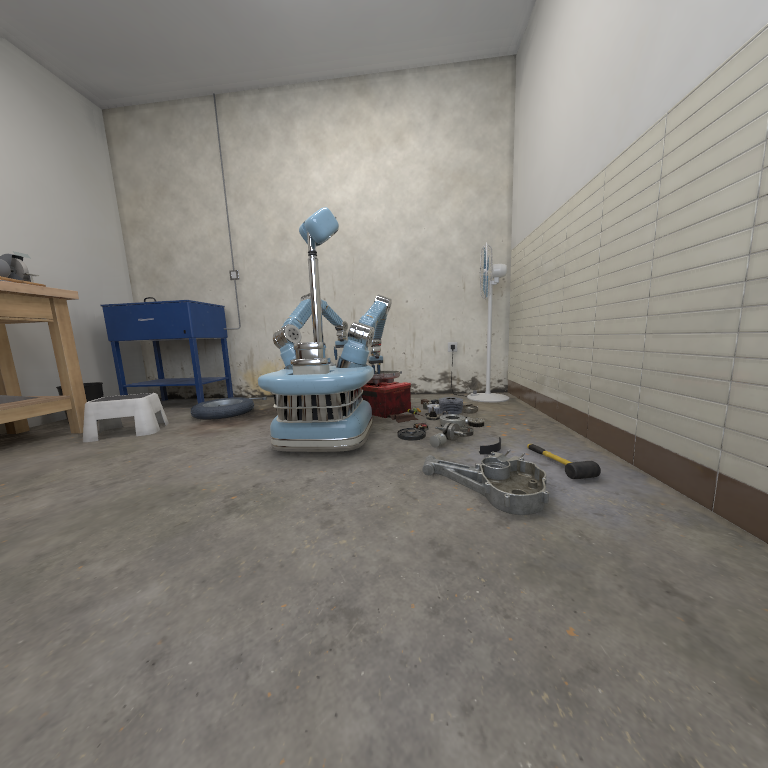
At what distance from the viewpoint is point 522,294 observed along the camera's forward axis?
2199 millimetres

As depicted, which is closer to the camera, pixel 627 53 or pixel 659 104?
pixel 659 104

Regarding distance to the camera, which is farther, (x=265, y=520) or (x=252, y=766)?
(x=265, y=520)

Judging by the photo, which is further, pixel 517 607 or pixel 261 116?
pixel 261 116

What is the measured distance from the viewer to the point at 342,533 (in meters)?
0.794

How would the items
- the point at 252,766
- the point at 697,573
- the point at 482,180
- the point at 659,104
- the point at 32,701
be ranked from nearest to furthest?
the point at 252,766 → the point at 32,701 → the point at 697,573 → the point at 659,104 → the point at 482,180

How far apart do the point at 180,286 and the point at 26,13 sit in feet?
5.577

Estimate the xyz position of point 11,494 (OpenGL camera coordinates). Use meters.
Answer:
(-1.383, -0.410, -1.086)

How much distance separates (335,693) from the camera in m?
0.435

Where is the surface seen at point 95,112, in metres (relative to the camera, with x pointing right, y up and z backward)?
(-2.484, 2.337, -2.518)

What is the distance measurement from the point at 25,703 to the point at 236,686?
31.1cm

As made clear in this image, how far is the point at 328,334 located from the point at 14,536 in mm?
2124

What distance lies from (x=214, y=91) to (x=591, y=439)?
3.750 metres

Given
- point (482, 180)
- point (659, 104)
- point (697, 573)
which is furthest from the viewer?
point (482, 180)

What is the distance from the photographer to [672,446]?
0.945 meters

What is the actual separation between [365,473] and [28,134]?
3363 millimetres

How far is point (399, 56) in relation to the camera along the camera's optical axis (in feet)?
7.191

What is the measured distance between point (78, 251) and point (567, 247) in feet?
11.665

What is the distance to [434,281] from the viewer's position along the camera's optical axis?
252.3 centimetres

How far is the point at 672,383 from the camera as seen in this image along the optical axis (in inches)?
37.00

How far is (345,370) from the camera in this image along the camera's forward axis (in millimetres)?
1390

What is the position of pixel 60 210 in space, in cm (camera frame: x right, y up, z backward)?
(-248.8, 133.4, -225.0)

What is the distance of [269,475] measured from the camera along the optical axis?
3.802 ft
